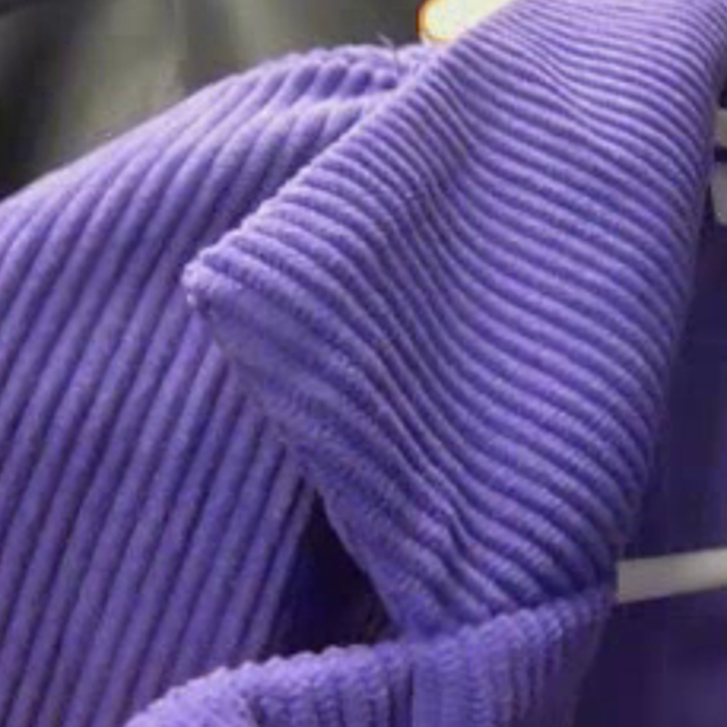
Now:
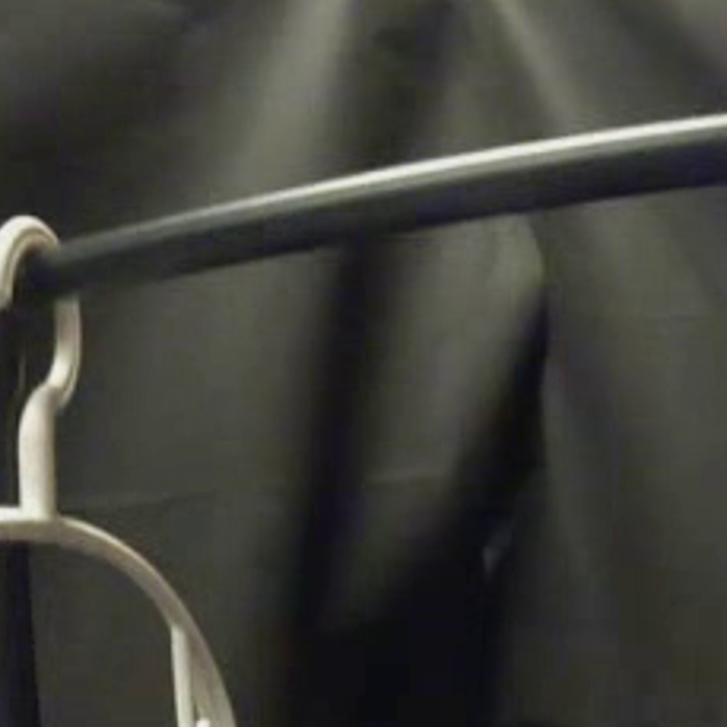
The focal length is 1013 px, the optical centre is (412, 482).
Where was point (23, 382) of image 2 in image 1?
out of view
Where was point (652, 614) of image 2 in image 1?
hidden
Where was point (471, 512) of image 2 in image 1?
hidden
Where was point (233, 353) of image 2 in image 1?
out of view
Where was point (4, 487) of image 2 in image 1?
out of view
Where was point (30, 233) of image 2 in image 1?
out of view
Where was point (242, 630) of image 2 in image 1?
out of view
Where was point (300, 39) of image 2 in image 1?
out of view
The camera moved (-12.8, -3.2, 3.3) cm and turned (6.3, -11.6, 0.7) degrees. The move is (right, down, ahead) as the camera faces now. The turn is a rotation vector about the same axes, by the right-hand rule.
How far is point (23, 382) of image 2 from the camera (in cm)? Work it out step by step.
In image 1: out of view, so can't triangulate
Depth ≈ 26.1 cm
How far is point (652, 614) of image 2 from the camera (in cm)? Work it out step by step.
In image 1: hidden, so can't triangulate
Depth ≈ 70.7 cm
